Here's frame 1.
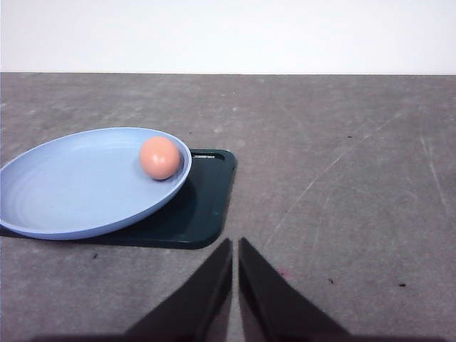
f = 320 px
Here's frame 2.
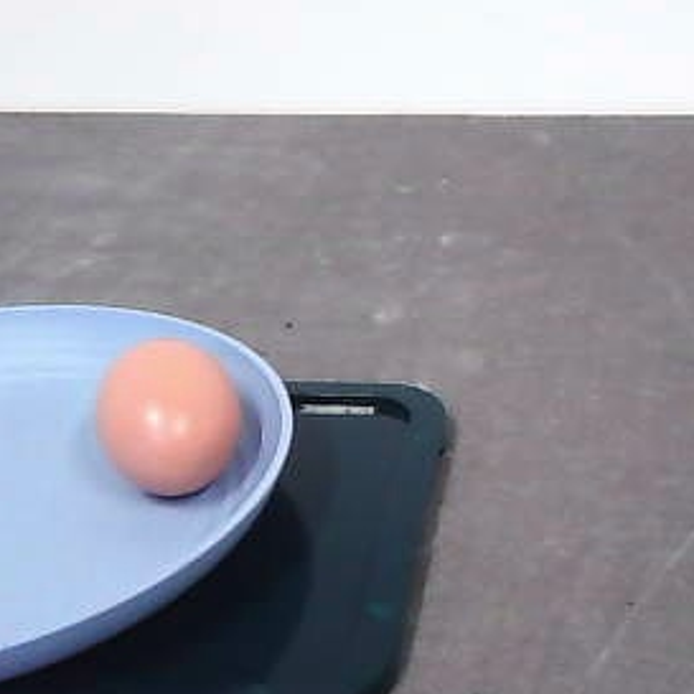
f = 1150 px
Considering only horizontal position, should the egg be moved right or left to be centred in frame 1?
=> Right
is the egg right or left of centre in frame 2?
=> Left
